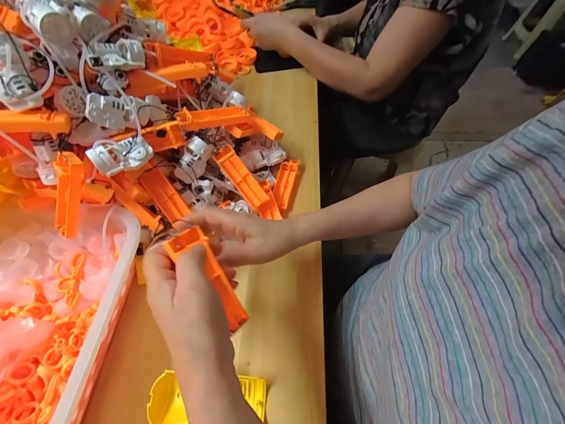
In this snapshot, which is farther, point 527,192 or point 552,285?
point 527,192

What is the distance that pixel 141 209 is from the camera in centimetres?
38.2

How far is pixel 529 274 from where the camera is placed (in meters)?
0.19

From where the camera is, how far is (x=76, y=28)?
32.5 centimetres

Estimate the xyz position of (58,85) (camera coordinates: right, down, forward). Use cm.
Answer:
(-27.3, -15.3, 32.8)

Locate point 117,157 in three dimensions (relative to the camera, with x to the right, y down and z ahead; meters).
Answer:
(-0.213, -0.071, 0.348)

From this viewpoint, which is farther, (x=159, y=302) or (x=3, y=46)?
(x=3, y=46)

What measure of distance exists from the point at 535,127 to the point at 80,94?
1.552 feet

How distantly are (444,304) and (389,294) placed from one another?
2.37 inches

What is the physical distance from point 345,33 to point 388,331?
2.897 feet

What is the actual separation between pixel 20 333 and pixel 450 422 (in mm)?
438

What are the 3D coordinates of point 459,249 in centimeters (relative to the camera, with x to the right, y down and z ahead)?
(15.7, 3.4, 24.0)

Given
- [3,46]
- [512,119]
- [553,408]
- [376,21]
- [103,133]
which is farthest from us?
[512,119]

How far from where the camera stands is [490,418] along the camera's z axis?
180mm

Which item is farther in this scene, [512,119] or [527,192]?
[512,119]

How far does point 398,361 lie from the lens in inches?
10.19

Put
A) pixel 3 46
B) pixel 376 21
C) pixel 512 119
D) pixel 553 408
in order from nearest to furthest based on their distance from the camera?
pixel 553 408 < pixel 3 46 < pixel 376 21 < pixel 512 119

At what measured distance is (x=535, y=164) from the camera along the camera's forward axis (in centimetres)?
21.4

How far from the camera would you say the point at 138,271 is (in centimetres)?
40.0

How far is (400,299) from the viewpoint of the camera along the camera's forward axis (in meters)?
0.27

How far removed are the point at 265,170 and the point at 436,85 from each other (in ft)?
1.71

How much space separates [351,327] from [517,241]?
257mm

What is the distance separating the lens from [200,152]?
16.04 inches
